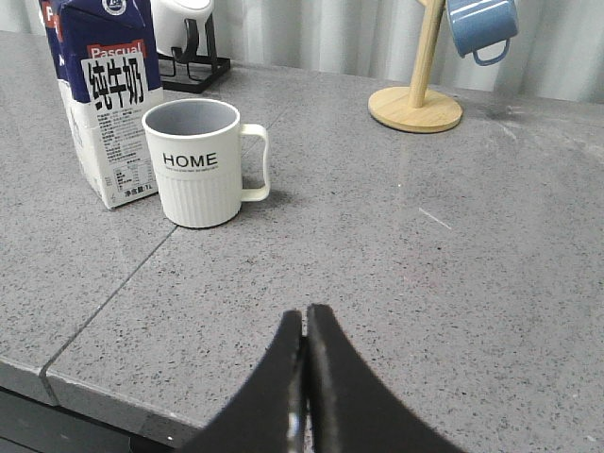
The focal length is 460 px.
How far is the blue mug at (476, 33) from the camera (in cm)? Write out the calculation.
True size ≈ 7.3 cm
Opposite edges: (452, 33), (517, 33)
Size in the image = 517 - 452 = 65 px
Distance = focal length · true size / size in the image = 460 · 7.3 / 65 = 51.7 cm
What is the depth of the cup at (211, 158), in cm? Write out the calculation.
True size ≈ 11.6 cm
Opposite edges: (197, 99), (226, 220)
Size in the image = √((226 - 197)² + (220 - 99)²) = 124 px
Distance = focal length · true size / size in the image = 460 · 11.6 / 124 = 43.0 cm
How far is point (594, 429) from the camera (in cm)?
28.2
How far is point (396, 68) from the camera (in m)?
0.770
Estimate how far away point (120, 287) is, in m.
0.370
